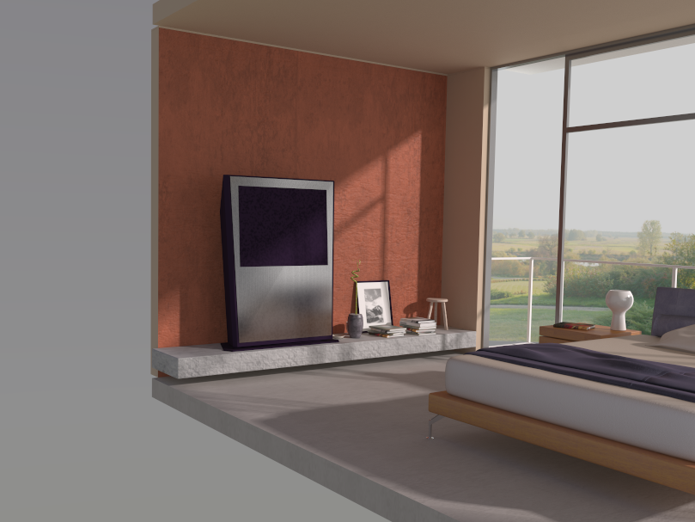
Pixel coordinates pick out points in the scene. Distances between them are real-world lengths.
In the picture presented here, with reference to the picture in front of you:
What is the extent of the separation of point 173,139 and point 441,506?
433cm

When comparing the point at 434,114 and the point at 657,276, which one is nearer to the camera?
the point at 434,114

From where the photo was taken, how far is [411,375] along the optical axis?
7.29 m

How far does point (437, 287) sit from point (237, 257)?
292cm

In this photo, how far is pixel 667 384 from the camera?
13.6 ft

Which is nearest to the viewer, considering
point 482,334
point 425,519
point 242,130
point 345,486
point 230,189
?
point 425,519

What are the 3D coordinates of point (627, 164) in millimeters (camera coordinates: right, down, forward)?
(8979, -3082, 24842)

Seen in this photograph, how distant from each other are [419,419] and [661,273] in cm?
2157

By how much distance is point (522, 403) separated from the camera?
453cm

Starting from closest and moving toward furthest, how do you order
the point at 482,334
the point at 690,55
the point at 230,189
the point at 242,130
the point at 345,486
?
the point at 345,486 → the point at 230,189 → the point at 242,130 → the point at 482,334 → the point at 690,55

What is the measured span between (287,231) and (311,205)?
1.23 feet

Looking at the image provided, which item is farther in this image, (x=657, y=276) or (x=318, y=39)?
(x=657, y=276)

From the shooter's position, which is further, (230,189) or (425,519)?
(230,189)

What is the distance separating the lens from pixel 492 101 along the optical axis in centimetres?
841

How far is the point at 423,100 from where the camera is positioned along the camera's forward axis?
8.63 metres

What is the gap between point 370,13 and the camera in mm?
6308

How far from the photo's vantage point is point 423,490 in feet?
13.5

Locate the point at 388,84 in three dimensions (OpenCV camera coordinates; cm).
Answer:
(44, -191, 832)

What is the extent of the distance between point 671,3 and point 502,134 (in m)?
19.3

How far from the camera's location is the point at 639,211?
81.7 ft

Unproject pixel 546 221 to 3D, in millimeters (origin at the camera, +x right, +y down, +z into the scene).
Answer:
(6483, -1282, 25082)

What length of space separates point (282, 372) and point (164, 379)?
3.68ft

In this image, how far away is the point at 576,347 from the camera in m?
5.32
